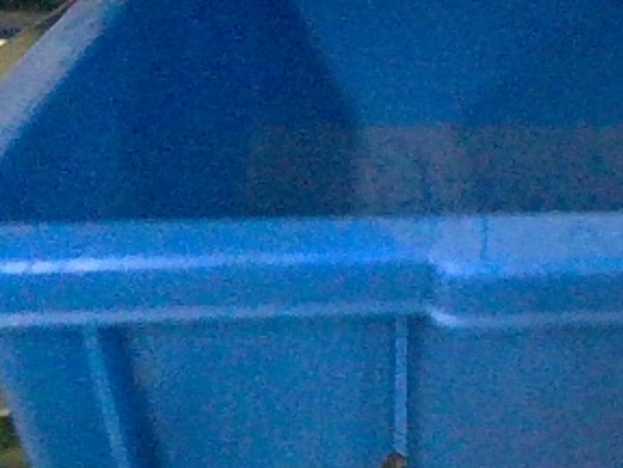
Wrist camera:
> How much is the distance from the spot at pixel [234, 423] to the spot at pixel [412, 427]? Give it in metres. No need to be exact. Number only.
0.04
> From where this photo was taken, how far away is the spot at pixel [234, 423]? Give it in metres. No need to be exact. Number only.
0.21
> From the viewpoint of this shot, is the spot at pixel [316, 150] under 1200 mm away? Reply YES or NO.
YES
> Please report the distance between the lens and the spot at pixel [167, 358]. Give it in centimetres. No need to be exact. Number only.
20
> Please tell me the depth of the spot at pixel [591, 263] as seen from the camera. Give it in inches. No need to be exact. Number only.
7
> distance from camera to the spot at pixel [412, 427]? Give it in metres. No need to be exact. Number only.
0.21
